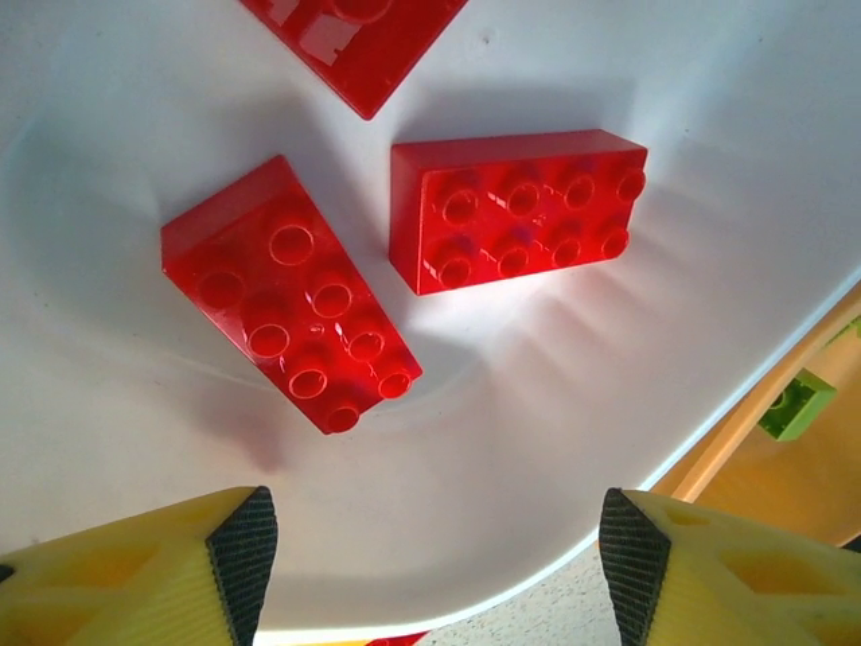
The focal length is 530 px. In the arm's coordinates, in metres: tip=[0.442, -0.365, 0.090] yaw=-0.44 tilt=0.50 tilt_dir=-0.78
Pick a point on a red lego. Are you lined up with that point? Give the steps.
Red lego: at (256, 256)
Spot straight below the gripper: (348, 360)
Offset right in the picture ≈ -0.016 m
Offset up in the picture ≈ 0.032 m
Picture right, in the arm's axes = (cos(yaw), sin(yaw)) = (cos(-0.44), sin(-0.44)) = (0.905, -0.426)
Picture up, in the arm's axes = (-sin(yaw), cos(yaw)) = (0.426, 0.905)
Move = offset right × picture right + offset up × picture up = -0.016 × (0.905, -0.426) + 0.032 × (0.426, 0.905) = (-0.001, 0.036) m
Goal = tip + move = (0.442, -0.365) + (-0.001, 0.036) = (0.441, -0.329) m
Length of the move = √((-0.001)² + 0.036²) = 0.036 m
Lined up (within 0.02 m)? 0.036 ≥ 0.02, so no
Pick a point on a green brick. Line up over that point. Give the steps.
Green brick: at (802, 400)
Spot straight below the gripper: (348, 360)
Offset right in the picture ≈ 0.204 m
Offset up in the picture ≈ -0.090 m
Picture right, in the arm's axes = (cos(yaw), sin(yaw)) = (cos(-0.44), sin(-0.44)) = (0.905, -0.426)
Picture up, in the arm's axes = (-sin(yaw), cos(yaw)) = (0.426, 0.905)
Move = offset right × picture right + offset up × picture up = 0.204 × (0.905, -0.426) + (-0.090) × (0.426, 0.905) = (0.146, -0.168) m
Goal = tip + move = (0.442, -0.365) + (0.146, -0.168) = (0.588, -0.533) m
Length of the move = √(0.146² + (-0.168)²) = 0.223 m
Lined up to begin with (within 0.02 m)? 0.223 ≥ 0.02, so no
